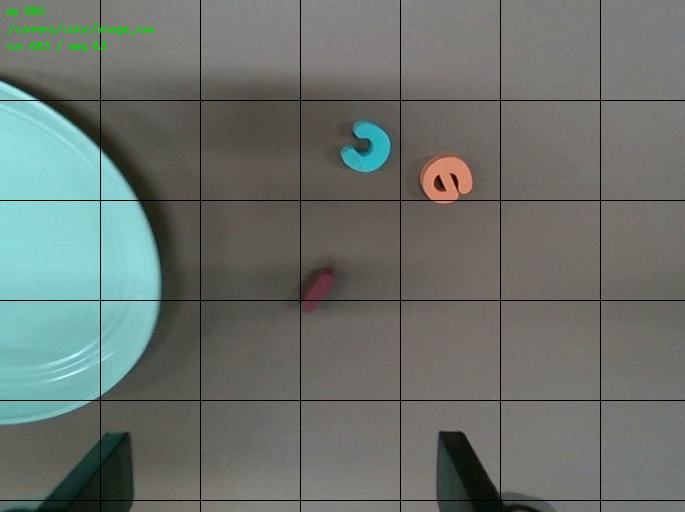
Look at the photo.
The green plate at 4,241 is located 201mm from the end effector's fingertips.
